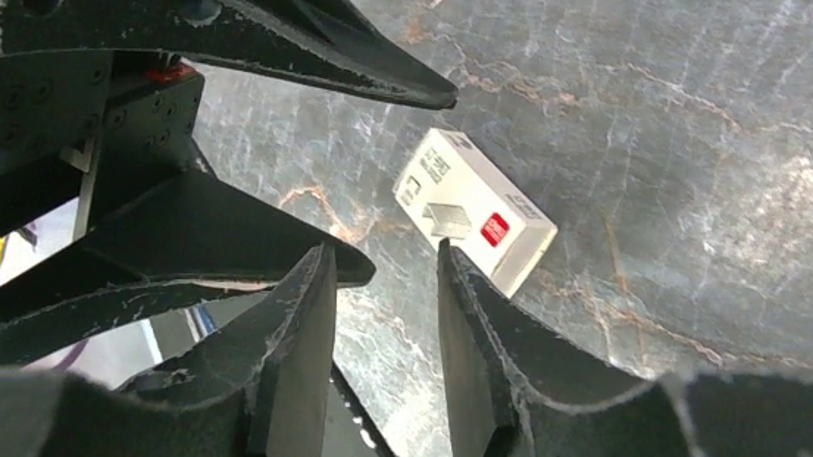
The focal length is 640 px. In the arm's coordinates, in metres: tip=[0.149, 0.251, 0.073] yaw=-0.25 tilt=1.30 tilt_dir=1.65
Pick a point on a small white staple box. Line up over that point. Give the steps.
Small white staple box: pixel (462, 200)
Going straight down, the gripper lands at: (553, 279)
Offset right in the image ≈ -0.020 m
Offset up in the image ≈ 0.025 m
Image right, in the arm's axes = (cos(yaw), sin(yaw)) = (cos(-0.25), sin(-0.25)) = (0.969, -0.247)
Image up, in the arm's axes = (-sin(yaw), cos(yaw)) = (0.247, 0.969)
Move = offset right * image right + offset up * image up = -0.020 * (0.969, -0.247) + 0.025 * (0.247, 0.969) = (-0.013, 0.029) m
New position = tip + move = (0.149, 0.251) + (-0.013, 0.029) = (0.136, 0.280) m
Distance to move = sqrt((-0.013)^2 + 0.029^2) = 0.032 m
Lined up already (within 0.02 m)? 0.032 >= 0.02, so no
